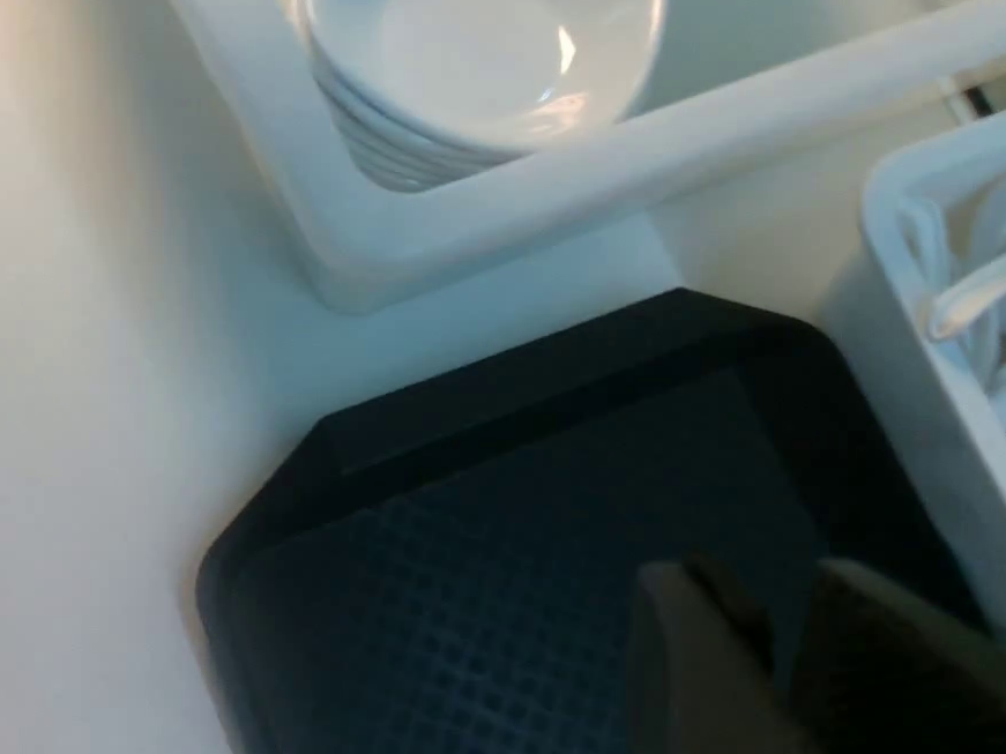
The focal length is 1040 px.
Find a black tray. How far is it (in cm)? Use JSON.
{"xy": [418, 570], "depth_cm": 39.8}
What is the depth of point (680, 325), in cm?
43.6
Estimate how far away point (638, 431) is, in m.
0.429
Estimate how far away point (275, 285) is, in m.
0.436
